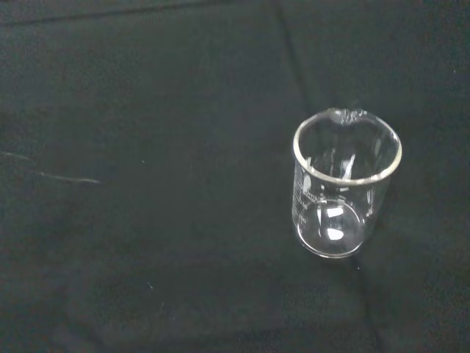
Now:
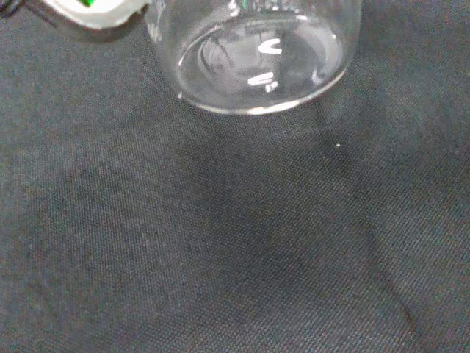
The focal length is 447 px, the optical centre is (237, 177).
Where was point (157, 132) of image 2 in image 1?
[288, 252]
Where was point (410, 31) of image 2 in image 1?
[402, 214]
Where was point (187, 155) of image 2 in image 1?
[300, 264]
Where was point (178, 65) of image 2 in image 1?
[297, 222]
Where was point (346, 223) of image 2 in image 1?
[363, 301]
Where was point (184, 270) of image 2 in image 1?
[299, 312]
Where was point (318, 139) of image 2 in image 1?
[355, 263]
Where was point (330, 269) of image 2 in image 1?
[355, 319]
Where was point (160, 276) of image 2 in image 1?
[290, 313]
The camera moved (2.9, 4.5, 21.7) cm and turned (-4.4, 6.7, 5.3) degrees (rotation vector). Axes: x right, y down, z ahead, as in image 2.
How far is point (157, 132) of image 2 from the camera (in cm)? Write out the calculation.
Same point in image 1: (288, 252)
Lens distortion: small
With the camera's turn undone = (288, 252) rotated by (4.4, -6.7, -5.3) degrees = (240, 214)
Parallax in x = 240 − 157 = 83 px
Pixels from centre = 240 − 237 = 3 px
Depth = (focal length × move right − pixels from centre × move ahead) ÷ parallax = (447 × 2.9 − 3 × 21.7) ÷ 83 = (1296.3 − 65.1) ÷ 83 = 1231.2 ÷ 83 = 14.8 cm
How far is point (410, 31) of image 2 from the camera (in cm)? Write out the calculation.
Same point in image 1: (402, 214)
Lens distortion: small
With the camera's turn undone = (402, 214) rotated by (4.4, -6.7, -5.3) degrees = (346, 166)
Parallax in y = 166 − 31 = 135 px
Pixels from centre = 166 − 177 = -11 px
Depth = (focal length × move down − pixels from centre × move ahead) ÷ parallax = (447 × 4.5 − (-11) × 21.7) ÷ 135 = (2011.5 − (-238.7)) ÷ 135 = 2250.2 ÷ 135 = 16.7 cm
